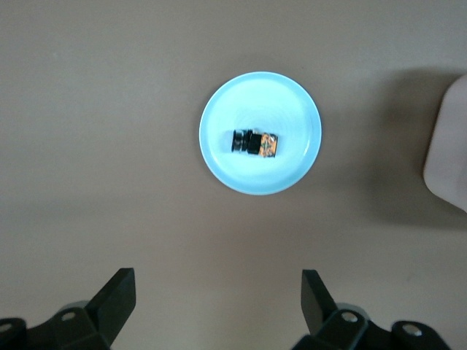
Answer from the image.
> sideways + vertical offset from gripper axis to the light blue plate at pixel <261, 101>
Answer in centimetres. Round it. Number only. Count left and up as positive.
[-5, 15]
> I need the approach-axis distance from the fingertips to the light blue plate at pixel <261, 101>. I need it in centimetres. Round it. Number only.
28
